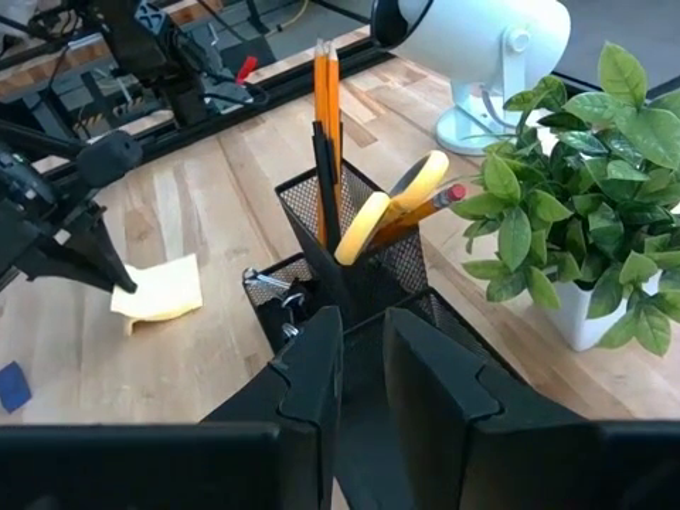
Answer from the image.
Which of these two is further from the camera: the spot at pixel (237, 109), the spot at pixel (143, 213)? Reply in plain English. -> the spot at pixel (237, 109)
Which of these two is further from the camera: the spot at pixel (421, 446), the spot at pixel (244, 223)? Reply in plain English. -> the spot at pixel (244, 223)
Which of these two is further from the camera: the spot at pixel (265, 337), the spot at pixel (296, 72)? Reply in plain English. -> the spot at pixel (296, 72)
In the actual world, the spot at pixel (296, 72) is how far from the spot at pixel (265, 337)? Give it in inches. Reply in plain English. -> Roughly 19.2 inches.
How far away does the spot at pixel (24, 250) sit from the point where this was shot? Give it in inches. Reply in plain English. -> About 12.9 inches from the camera.
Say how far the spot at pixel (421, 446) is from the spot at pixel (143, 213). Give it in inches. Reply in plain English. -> It comes to 20.9 inches.
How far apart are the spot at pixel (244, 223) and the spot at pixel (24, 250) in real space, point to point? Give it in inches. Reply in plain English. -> The distance is about 7.9 inches.
